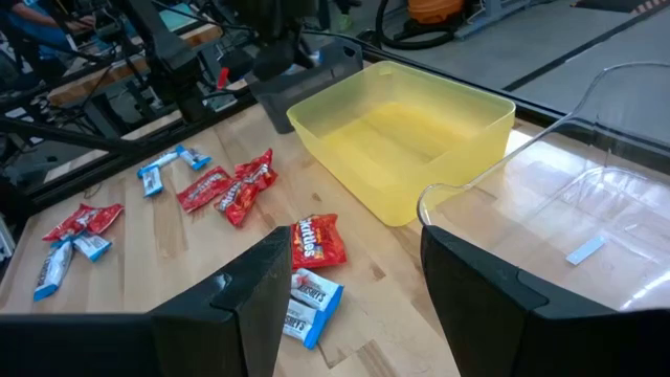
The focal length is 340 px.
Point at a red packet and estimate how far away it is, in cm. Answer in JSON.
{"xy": [215, 182], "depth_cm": 47.5}
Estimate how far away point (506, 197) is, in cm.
34.4
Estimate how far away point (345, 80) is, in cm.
51.7
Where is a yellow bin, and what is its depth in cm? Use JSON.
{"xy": [403, 130], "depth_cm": 46.4}
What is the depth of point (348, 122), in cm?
51.0
